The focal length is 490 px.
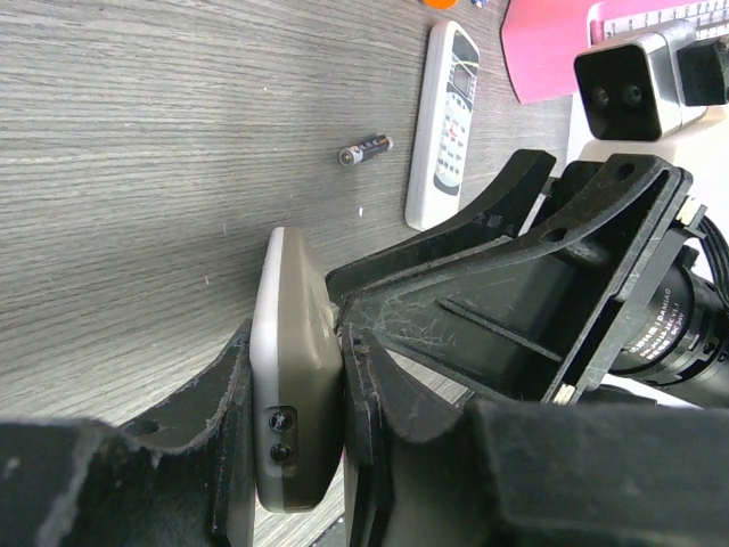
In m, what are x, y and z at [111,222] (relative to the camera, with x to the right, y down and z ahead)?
(-0.085, -0.017, 0.156)

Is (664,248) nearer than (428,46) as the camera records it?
Yes

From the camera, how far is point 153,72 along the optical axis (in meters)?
0.16

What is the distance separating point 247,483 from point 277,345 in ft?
0.09

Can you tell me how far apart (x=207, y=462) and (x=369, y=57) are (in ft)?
0.84

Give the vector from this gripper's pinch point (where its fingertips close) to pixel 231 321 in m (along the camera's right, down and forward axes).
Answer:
(-0.040, 0.002, 0.061)

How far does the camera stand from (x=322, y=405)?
105mm

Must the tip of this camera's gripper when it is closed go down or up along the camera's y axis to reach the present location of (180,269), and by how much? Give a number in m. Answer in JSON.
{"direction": "up", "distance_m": 0.020}

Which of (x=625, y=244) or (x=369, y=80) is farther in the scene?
(x=369, y=80)

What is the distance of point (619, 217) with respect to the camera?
0.600ft

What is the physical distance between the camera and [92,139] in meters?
0.15

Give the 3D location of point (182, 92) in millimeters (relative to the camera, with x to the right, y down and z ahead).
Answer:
(-67, -66, 174)

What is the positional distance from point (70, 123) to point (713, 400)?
28.5cm

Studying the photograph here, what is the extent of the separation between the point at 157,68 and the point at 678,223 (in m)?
0.19

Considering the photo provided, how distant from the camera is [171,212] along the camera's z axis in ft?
0.58

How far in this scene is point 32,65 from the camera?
0.428 ft

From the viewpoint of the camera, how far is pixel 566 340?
7.31 inches

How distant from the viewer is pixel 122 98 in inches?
6.09

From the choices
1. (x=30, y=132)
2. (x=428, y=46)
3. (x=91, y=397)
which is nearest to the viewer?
(x=30, y=132)

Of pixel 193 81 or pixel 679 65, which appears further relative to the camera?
pixel 679 65

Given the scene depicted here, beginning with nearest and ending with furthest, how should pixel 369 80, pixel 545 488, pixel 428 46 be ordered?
1. pixel 545 488
2. pixel 369 80
3. pixel 428 46

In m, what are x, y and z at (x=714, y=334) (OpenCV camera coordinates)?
(0.147, 0.026, 0.221)

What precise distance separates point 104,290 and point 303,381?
0.09 m

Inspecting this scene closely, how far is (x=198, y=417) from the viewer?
0.08 meters

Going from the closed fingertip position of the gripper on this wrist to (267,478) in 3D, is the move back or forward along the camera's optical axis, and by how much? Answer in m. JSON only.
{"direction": "back", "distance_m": 0.043}

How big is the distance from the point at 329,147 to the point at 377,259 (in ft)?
0.24

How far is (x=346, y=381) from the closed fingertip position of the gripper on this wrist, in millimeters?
42
